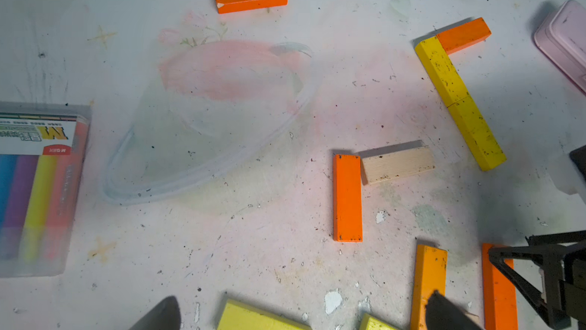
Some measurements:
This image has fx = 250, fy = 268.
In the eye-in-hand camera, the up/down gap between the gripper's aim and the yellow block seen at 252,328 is 5.9 inches down.
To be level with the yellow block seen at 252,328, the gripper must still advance 3.0 inches.
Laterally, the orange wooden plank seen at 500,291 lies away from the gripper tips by 8.6 inches to the right.
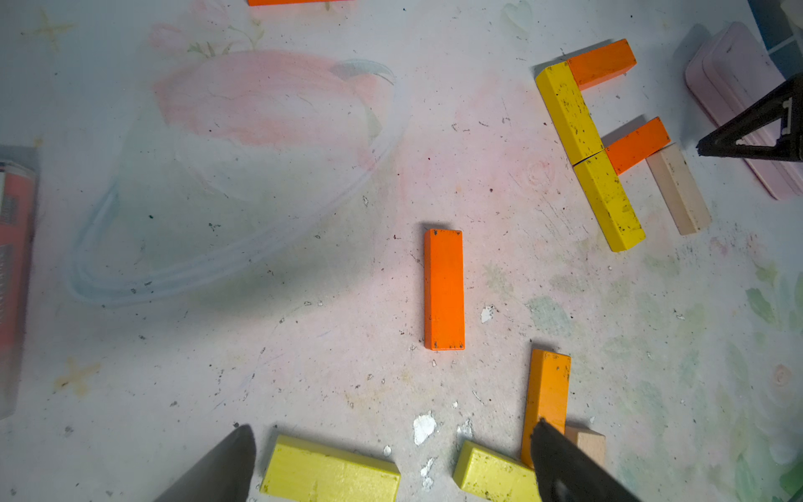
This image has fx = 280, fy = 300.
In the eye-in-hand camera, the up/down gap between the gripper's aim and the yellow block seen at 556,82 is 4.4 inches up.
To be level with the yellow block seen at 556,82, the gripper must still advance 9.7 inches.
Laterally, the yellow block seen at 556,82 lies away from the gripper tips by 6.0 inches to the right.
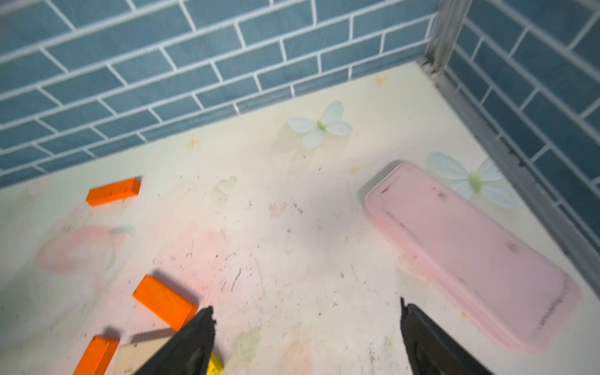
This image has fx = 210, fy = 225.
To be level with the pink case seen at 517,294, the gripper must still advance 2.9 inches.
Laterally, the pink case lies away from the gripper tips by 7.8 inches to the right.
